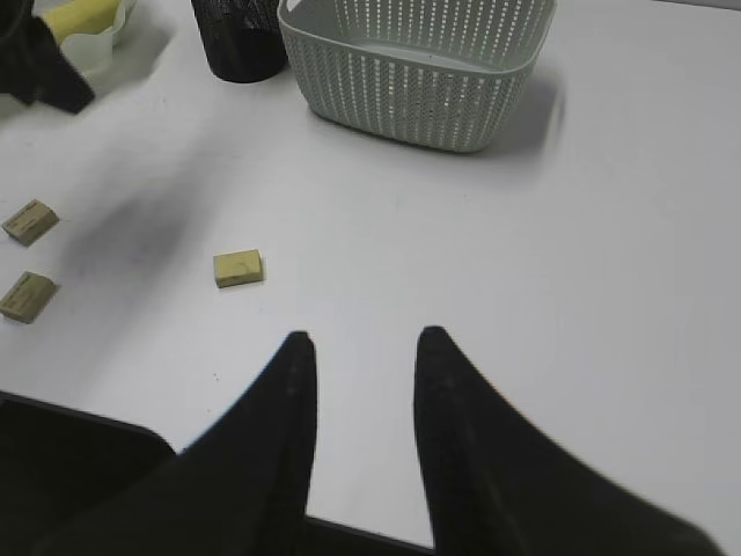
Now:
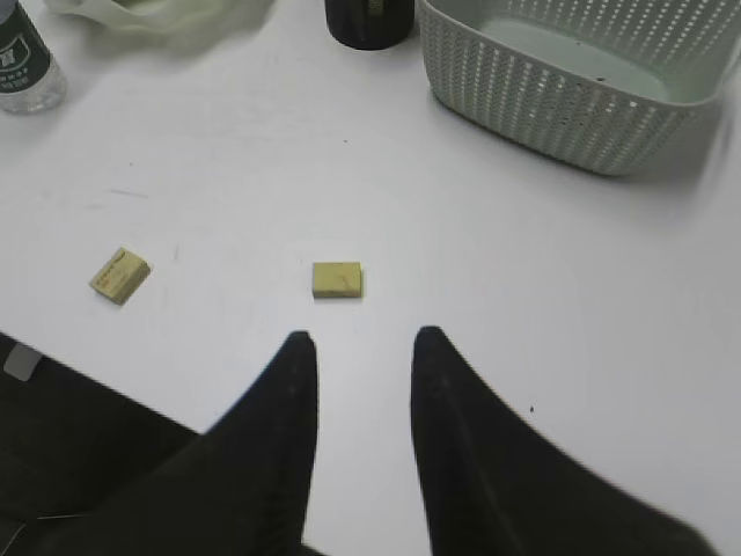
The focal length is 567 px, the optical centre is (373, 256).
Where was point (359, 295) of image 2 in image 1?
[260, 279]
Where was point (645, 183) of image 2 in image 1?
[498, 155]
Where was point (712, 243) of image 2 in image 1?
[559, 193]
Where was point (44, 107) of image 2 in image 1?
out of view
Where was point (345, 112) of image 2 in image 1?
[233, 134]
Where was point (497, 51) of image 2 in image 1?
[348, 54]
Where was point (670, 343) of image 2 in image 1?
[536, 274]
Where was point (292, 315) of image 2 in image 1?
[200, 304]
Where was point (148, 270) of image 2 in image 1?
[55, 288]
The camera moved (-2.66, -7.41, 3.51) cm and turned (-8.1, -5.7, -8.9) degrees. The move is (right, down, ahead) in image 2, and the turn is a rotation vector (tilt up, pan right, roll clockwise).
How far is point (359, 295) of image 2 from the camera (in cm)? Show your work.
Same point in image 1: (260, 279)
Lens distortion: small
With the camera's turn undone = (260, 279) rotated by (8.1, 5.7, 8.9) degrees = (321, 186)
Shift in y = 186 - 295 = -109 px
Pixels from centre = 186 - 256 = -70 px
Depth = (focal length · move down - pixels from centre · move ahead) / shift = (567 · (-7.41) - (-70) · 3.51) / (-109) = (-4201.47 - (-245.7)) / (-109) = -3955.77 / (-109) = 36.3 cm
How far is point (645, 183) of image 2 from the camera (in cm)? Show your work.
Same point in image 1: (498, 155)
Lens distortion: small
With the camera's turn undone = (498, 155) rotated by (8.1, 5.7, 8.9) degrees = (586, 92)
Shift in y = 92 - 183 = -91 px
Pixels from centre = 92 - 256 = -164 px
Depth = (focal length · move down - pixels from centre · move ahead) / shift = (567 · (-7.41) - (-164) · 3.51) / (-91) = (-4201.47 - (-575.64)) / (-91) = -3625.83 / (-91) = 39.8 cm
